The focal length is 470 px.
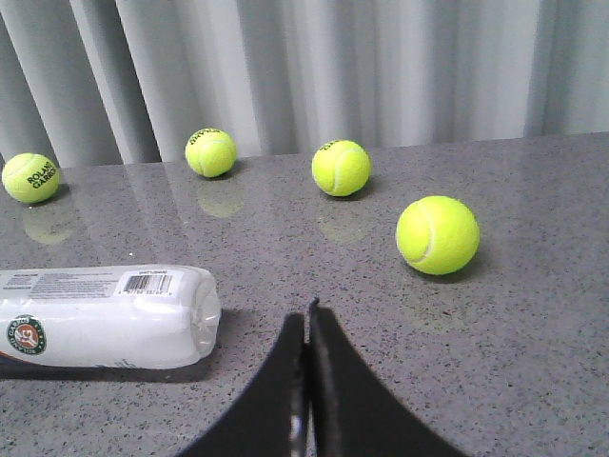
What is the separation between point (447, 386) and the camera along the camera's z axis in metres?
0.301

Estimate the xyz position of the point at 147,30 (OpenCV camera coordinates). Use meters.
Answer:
(-0.212, -0.257, 0.652)

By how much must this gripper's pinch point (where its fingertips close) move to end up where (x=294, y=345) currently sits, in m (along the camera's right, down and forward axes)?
(-0.004, -0.006, -0.022)

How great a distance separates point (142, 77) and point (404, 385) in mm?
574

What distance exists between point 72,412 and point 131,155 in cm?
50.0

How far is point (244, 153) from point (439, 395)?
1.676 feet

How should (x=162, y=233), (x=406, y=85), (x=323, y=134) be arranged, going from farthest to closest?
(x=323, y=134), (x=406, y=85), (x=162, y=233)

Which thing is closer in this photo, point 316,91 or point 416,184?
point 416,184

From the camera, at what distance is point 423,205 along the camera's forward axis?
1.262ft

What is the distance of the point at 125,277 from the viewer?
1.075 ft

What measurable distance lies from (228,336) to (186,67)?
0.468 metres

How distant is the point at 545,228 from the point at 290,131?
0.403m

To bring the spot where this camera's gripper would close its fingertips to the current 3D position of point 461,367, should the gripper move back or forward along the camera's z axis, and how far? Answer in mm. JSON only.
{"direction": "forward", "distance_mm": 196}

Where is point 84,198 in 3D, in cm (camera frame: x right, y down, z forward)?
(-29.7, -2.6, 64.5)

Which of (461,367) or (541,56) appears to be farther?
(541,56)

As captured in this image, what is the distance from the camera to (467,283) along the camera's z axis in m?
0.385

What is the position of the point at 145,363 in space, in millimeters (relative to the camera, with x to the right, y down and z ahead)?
(-106, 99, 320)

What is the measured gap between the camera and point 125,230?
0.545m

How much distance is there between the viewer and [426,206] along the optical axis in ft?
1.252

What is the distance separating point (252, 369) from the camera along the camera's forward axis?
0.335 meters

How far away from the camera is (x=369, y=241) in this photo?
460mm

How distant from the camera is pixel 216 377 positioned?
33.3 centimetres

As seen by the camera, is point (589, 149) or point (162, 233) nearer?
point (162, 233)

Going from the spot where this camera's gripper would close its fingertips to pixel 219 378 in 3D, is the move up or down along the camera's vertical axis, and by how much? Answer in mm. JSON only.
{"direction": "down", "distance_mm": 82}

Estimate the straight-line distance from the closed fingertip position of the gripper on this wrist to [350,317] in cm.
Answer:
25.8

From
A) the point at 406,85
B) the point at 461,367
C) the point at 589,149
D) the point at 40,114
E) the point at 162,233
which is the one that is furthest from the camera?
the point at 40,114

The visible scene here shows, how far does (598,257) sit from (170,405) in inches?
14.00
